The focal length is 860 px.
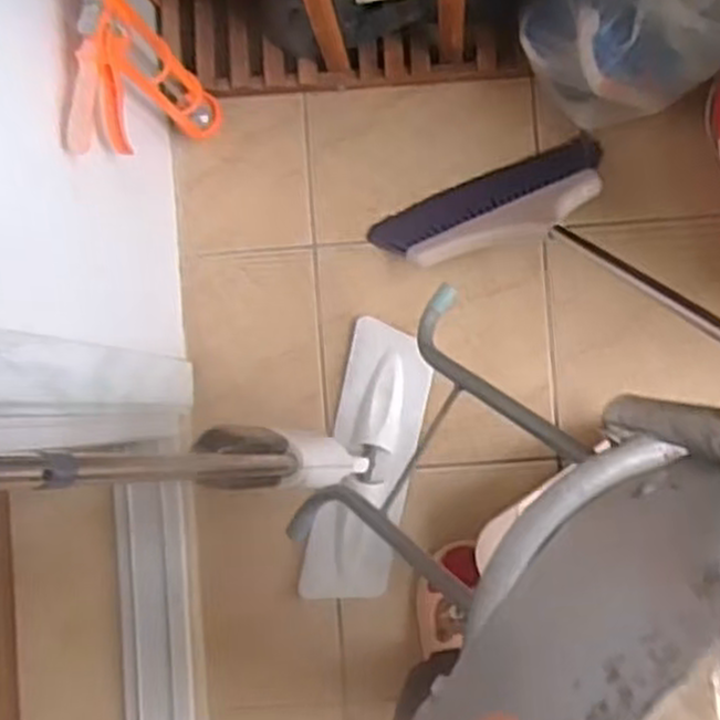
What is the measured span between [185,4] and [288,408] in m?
0.565

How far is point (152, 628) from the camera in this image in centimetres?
119.3

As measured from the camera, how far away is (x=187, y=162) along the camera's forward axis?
1.235m

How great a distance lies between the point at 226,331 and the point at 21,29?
48.3 centimetres

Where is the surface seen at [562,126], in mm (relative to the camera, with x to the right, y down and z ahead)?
(264, -302, 1115)

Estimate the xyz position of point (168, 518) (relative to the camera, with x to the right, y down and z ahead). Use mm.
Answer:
(-258, 216, 1199)

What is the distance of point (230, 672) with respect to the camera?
1.192 m

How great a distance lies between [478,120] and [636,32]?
0.885 ft

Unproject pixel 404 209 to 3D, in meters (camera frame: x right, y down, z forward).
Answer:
(0.062, -0.203, 1.180)

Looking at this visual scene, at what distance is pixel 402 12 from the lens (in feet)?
3.707

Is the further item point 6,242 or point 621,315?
point 621,315

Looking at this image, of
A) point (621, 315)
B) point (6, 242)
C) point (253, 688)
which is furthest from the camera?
point (253, 688)

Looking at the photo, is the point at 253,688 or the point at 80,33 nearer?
the point at 80,33

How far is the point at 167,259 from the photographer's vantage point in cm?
120.4

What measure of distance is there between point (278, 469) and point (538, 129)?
22.62 inches

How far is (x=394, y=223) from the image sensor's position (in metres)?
1.178

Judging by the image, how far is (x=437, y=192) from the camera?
1.174m

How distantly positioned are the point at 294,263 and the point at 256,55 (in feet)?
0.924

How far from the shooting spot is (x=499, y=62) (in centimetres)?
113.4

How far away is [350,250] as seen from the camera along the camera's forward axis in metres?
1.188

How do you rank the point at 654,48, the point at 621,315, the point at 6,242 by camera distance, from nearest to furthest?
the point at 6,242
the point at 654,48
the point at 621,315

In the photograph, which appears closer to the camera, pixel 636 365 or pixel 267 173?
pixel 636 365

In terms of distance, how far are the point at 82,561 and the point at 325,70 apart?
735 mm
